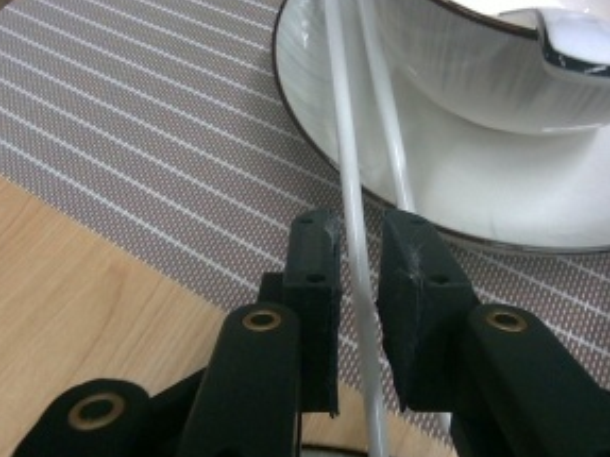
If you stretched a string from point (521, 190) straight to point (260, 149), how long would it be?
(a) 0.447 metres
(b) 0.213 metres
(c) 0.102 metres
c
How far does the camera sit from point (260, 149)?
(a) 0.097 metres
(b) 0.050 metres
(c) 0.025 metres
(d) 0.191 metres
d
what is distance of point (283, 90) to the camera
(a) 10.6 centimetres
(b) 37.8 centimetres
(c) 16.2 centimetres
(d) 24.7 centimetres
c
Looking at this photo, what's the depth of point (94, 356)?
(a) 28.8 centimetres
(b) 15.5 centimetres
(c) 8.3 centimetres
b
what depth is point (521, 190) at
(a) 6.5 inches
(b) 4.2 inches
a
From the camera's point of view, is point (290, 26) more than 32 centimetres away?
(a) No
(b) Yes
a
